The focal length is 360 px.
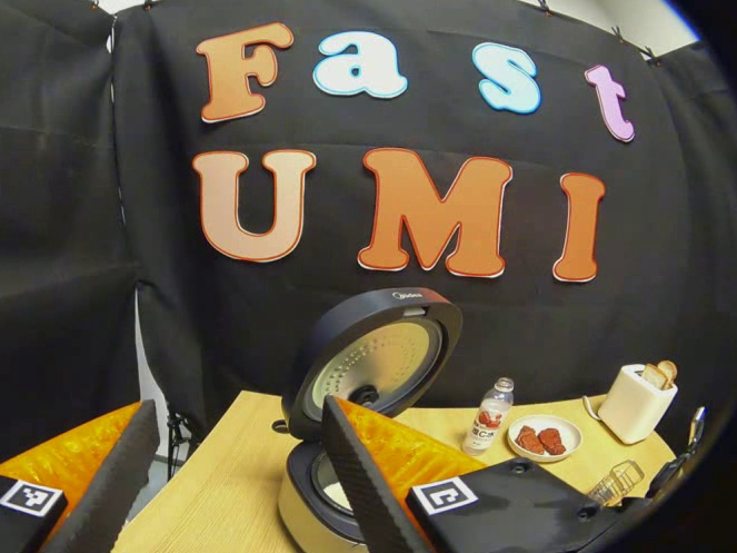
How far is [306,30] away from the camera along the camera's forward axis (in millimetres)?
718

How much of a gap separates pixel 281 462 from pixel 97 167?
3.005 feet

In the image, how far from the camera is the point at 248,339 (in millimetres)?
913

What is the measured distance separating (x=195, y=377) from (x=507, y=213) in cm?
105.0

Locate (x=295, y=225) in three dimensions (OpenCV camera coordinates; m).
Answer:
(-0.170, -0.136, 0.814)

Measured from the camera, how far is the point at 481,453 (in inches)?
25.46

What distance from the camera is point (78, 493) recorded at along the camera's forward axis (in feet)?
0.18

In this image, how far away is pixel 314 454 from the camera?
16.60 inches

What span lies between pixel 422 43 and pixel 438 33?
0.223ft

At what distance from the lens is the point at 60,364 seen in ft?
1.80

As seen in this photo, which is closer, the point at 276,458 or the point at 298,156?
the point at 276,458

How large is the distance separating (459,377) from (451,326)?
0.53m

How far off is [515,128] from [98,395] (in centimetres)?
132.6

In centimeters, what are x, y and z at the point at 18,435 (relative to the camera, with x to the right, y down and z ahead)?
(-66.0, 41.7, 39.2)

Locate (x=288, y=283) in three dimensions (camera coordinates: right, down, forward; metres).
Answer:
(-0.196, 0.019, 0.855)

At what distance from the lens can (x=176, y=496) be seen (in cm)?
41.0

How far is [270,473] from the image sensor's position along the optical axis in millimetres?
539

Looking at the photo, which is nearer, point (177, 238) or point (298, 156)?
point (298, 156)

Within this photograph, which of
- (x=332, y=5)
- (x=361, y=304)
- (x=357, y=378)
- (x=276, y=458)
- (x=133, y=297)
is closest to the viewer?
(x=361, y=304)

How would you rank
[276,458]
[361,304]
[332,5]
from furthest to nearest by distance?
[332,5] > [276,458] > [361,304]

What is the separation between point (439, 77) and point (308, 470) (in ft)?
3.06

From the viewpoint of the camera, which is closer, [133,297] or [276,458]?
[276,458]

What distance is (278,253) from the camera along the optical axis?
32.84 inches
